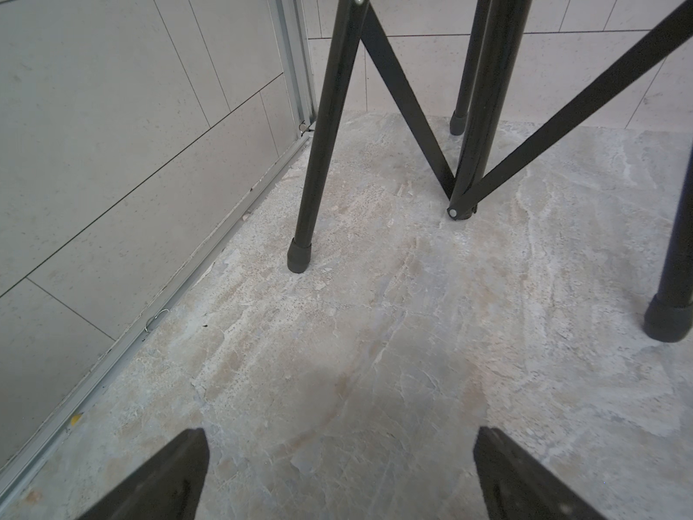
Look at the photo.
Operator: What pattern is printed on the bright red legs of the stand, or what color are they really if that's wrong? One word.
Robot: Black
Operator: Find the distance between the spot at <320, 148> and the camera.
Robot: 173 millimetres
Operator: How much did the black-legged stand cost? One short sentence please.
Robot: I can't tell its price from the photo.
Operator: Quick one: depth of the point at <65, 342>?
Robot: 231 millimetres
Operator: How far is the point at <19, 269> from me, looking through this camera?
Robot: 200 millimetres
Operator: How far are the point at <406, 326> and the spot at <320, 148> from each other?
Robot: 118 millimetres
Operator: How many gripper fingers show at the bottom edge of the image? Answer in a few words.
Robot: Two gripper fingers
